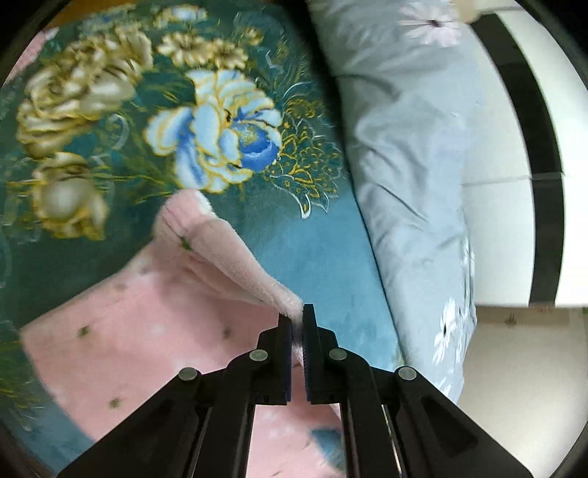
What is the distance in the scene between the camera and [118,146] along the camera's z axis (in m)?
0.17

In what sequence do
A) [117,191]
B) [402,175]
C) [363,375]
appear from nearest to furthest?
[363,375] → [117,191] → [402,175]

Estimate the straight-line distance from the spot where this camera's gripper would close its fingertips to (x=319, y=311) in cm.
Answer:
21.2

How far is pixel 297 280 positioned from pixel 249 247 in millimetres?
86

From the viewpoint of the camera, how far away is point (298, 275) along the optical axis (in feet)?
1.03

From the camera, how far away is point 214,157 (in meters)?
0.24

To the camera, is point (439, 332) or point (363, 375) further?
point (439, 332)

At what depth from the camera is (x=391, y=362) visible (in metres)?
0.43

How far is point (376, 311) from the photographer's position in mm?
399

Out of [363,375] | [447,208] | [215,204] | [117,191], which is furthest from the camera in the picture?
[447,208]

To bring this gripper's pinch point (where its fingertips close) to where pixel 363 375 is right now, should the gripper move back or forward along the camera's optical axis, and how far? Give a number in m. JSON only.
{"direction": "back", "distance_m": 0.067}

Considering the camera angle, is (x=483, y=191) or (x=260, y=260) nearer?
(x=260, y=260)

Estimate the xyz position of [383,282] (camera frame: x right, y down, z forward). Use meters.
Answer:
(0.165, 0.057, 0.393)

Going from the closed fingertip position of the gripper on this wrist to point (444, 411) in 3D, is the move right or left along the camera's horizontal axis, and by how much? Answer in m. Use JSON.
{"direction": "right", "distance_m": 0.046}

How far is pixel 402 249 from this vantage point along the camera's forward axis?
374 mm

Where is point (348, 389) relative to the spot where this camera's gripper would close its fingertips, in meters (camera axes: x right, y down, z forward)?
(0.016, 0.007, -0.073)

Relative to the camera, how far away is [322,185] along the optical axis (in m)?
0.34

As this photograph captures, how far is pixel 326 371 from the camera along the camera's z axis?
0.235ft

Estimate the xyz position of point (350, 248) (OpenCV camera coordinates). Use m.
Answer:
(0.094, -0.006, 0.375)

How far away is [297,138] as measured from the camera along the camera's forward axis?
0.32 meters

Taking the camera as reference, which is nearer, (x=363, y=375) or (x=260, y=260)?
(x=363, y=375)

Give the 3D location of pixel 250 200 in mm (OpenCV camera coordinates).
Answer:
(-55, -63, 273)

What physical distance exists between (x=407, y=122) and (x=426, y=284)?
34.7 cm

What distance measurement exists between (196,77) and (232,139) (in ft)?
0.38

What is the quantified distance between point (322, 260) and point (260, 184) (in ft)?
0.47

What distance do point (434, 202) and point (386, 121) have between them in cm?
20.5

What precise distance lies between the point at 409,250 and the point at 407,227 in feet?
0.16
